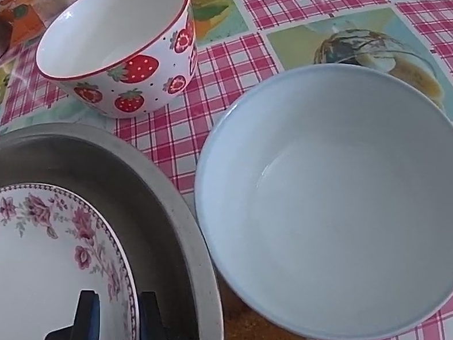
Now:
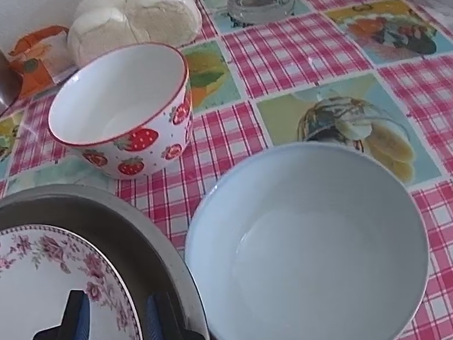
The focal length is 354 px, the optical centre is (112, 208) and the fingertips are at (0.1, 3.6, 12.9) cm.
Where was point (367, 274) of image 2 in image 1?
[408, 218]
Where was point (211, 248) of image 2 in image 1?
[226, 184]
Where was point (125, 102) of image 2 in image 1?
[120, 34]
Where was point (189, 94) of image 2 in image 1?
[192, 22]
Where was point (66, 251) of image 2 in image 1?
[53, 211]
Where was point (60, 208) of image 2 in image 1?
[49, 157]
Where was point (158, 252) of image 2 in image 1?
[160, 199]
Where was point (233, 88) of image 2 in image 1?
[240, 20]
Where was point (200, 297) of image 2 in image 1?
[209, 248]
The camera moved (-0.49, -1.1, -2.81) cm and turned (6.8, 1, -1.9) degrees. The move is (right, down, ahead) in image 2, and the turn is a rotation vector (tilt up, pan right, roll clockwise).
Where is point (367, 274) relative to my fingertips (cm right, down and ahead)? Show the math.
Match in image 1: (408, 218)
Lens distortion: too large to triangulate
Depth by eye: about 13.5 cm
Right of the camera: about 12.2 cm
Down from the camera: about 3.2 cm
From the fingertips = (right, down, depth) - fingertips = (12.2, 3.2, 13.5) - (0.1, 3.6, 12.9) = (12.1, -0.4, 0.6) cm
If I closed now, would that point be between the fingertips? no
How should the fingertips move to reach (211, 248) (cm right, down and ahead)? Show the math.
Match in image 1: (226, 184)
Lens distortion: too large to triangulate
Depth by eye: about 16.6 cm
Right of the camera: about 4.8 cm
Down from the camera: about 1.9 cm
From the fingertips = (right, down, depth) - fingertips = (4.8, 1.9, 16.6) - (0.1, 3.6, 12.9) = (4.7, -1.7, 3.7) cm
If I closed now, would that point be between the fingertips? no
